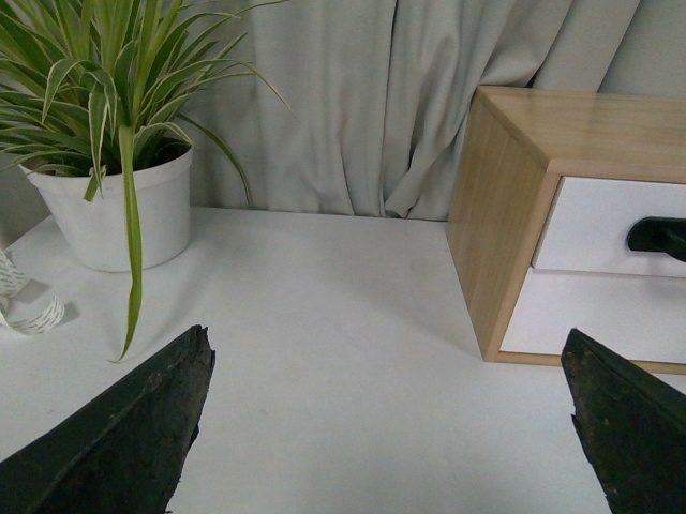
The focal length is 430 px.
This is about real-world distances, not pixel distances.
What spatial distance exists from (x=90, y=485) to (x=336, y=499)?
0.28m

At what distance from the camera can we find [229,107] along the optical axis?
1.904 feet

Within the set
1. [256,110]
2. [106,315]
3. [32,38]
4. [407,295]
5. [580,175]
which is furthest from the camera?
[256,110]

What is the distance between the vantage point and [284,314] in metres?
0.47

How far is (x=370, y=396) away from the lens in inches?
15.10

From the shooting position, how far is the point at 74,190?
16.52 inches

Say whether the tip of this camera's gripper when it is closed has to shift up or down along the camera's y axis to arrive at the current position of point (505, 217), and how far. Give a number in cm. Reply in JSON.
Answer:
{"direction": "up", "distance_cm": 6.2}

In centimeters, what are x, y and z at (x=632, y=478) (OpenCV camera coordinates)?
(5.4, 4.0, 7.8)

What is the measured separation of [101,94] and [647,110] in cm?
52.3

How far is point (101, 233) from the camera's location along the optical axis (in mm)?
463

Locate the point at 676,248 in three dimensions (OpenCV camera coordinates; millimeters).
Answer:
(243, -10, 308)

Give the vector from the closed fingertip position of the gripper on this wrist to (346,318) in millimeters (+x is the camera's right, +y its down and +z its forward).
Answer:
(-5, 40, 368)

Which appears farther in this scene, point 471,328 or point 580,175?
point 471,328

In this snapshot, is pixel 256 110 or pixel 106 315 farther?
pixel 256 110

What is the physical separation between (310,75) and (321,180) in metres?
0.15

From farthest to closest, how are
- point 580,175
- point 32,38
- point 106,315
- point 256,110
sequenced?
point 256,110, point 106,315, point 32,38, point 580,175

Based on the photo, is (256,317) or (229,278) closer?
(256,317)

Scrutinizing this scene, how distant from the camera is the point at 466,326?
467 mm

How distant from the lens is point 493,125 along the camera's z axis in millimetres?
442

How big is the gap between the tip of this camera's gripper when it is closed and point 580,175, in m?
0.28

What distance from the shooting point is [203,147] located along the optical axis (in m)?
0.61

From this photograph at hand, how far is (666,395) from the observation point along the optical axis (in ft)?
0.24

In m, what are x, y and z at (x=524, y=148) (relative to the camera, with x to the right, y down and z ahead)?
(0.150, -0.095, 0.352)

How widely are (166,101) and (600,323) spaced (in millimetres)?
479

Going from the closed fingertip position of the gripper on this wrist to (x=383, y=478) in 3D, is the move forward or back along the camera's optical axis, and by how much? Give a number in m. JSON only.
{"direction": "forward", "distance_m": 0.219}

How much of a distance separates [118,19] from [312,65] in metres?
0.23

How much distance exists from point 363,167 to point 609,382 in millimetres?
554
